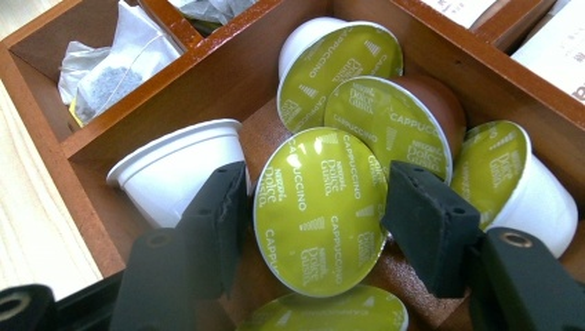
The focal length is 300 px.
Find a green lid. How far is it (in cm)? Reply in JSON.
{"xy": [358, 51], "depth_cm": 10.8}
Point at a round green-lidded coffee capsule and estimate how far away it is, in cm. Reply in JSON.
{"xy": [319, 199], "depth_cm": 8.7}
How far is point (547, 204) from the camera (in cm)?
8.1
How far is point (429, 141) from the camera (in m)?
0.087
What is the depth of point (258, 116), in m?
0.150
